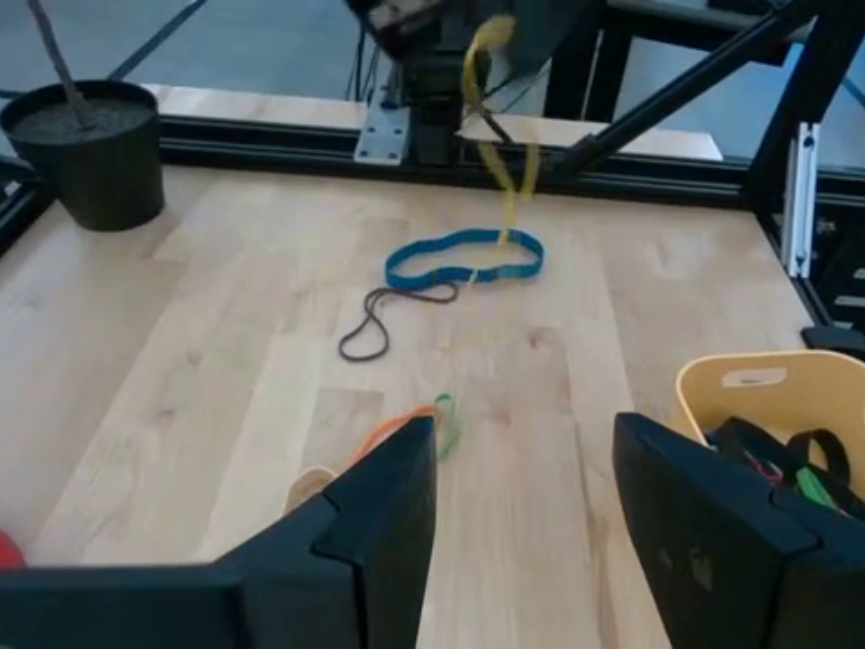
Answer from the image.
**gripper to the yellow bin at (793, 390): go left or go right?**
The lateral correction needed for the yellow bin at (793, 390) is to the right.

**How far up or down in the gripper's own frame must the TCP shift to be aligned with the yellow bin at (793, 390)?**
The up/down move of the end effector in its own frame that lines it up with the yellow bin at (793, 390) is 4.6 in down.

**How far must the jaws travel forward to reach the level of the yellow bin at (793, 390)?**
Moving straight along its axis, the tool tip reaches the level of the yellow bin at (793, 390) after 10.3 in.

